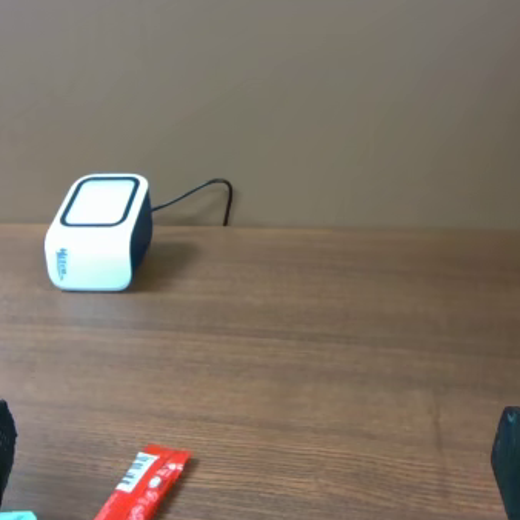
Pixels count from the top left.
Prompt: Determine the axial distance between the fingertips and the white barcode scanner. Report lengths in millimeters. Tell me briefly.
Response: That'd be 380 mm.

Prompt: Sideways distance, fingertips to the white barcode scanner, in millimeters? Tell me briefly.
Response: Estimate: 155 mm left.

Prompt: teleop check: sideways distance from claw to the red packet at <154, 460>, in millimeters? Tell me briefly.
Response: 62 mm left or so.

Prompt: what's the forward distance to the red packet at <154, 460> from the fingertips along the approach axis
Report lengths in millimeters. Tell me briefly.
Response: 153 mm along the approach axis.

